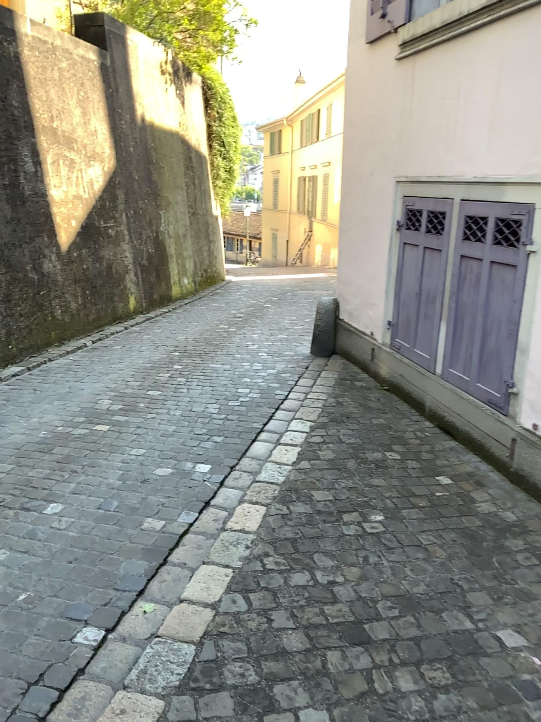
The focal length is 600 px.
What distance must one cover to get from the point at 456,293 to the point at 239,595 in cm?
242

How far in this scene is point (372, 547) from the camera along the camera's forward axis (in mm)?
2535

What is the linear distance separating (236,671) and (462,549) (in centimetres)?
122

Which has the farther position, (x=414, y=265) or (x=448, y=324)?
(x=414, y=265)

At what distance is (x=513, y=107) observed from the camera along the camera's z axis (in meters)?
3.10

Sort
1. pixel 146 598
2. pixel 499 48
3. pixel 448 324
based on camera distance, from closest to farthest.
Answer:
1. pixel 146 598
2. pixel 499 48
3. pixel 448 324

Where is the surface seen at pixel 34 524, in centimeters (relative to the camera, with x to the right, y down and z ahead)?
(-104, 72, 263)

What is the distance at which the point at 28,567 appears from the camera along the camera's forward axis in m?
2.33

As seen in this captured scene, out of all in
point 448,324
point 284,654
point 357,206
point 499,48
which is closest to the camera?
point 284,654

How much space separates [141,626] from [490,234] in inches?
107

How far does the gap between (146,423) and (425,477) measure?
1.79 m

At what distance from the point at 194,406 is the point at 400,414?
56.8 inches

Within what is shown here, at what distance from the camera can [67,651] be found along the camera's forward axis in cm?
191

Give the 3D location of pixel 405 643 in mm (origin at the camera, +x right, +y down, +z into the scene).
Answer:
(450, 952, 2014)

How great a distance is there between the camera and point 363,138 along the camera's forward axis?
477 centimetres

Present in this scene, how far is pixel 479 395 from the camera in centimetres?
358

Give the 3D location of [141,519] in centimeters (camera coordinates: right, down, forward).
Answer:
(-59, 72, 271)

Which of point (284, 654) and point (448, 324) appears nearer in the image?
point (284, 654)

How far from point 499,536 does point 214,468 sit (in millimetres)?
1455

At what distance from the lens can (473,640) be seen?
2.07 m

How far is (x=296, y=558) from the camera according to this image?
2.39m

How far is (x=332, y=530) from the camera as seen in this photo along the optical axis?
2.63 m

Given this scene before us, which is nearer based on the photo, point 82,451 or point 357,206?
point 82,451
